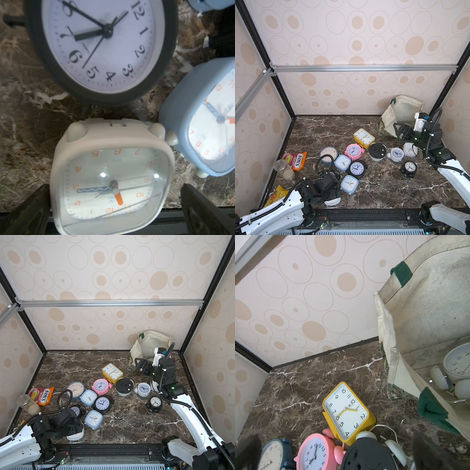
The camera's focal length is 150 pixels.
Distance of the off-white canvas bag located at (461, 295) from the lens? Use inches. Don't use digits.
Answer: fourteen inches
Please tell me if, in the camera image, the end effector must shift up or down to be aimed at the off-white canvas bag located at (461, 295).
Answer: up
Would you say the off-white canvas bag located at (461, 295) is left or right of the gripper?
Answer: right
